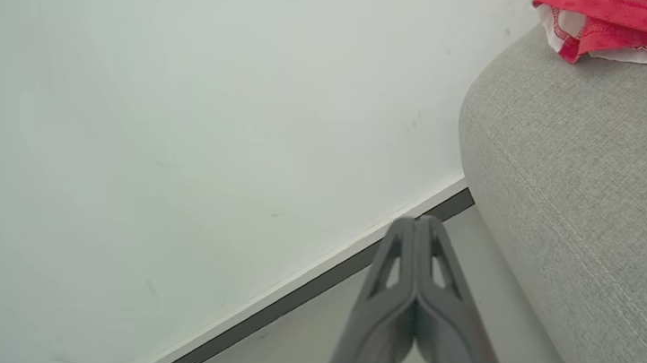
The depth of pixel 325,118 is 71.4 cm.
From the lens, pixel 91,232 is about 81.9 cm away.
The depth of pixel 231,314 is 91.7 cm.
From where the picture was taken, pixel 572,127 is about 26.7 cm away.
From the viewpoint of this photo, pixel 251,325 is 93.2 cm away.
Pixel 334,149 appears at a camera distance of 74.0 cm.
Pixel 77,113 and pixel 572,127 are 68.2 cm apart.
